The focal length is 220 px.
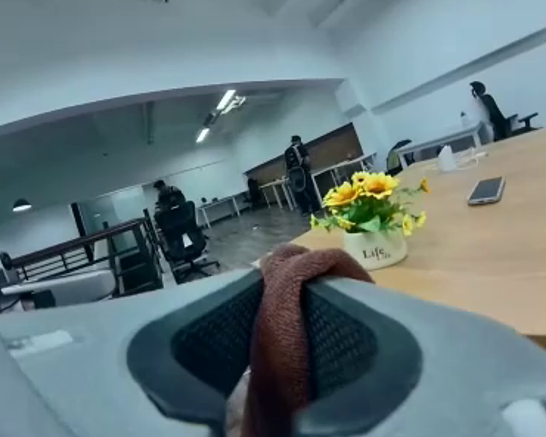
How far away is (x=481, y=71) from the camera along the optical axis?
5.731 ft

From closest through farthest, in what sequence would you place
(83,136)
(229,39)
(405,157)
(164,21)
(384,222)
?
(384,222), (164,21), (229,39), (405,157), (83,136)

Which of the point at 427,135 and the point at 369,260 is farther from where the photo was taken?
the point at 427,135

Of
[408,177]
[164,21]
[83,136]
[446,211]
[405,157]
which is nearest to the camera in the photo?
[446,211]

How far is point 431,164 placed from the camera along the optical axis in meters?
1.022

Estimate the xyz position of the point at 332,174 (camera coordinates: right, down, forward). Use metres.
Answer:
(1.181, -0.828, 4.244)

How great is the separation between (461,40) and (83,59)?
14.364ft

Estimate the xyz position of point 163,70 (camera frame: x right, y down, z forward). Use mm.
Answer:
(-1157, -1442, 1801)

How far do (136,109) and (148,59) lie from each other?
3380 mm

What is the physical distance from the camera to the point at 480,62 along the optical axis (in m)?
1.699

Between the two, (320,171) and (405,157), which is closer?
(405,157)

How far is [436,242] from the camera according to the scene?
402 mm

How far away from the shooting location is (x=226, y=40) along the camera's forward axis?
2.109m

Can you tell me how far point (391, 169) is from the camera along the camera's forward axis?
3.153 metres

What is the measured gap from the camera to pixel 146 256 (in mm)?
1956

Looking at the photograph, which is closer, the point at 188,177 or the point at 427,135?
the point at 427,135

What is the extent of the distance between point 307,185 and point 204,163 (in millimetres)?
2741

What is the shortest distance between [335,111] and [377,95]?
98.4 centimetres

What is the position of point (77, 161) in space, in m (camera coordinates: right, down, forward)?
(-4.565, -1.040, 4.147)

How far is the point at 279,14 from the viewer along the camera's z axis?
2389 millimetres

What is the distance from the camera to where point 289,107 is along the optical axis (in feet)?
15.817

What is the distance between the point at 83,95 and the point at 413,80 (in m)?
4.075

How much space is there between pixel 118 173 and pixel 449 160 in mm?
5936
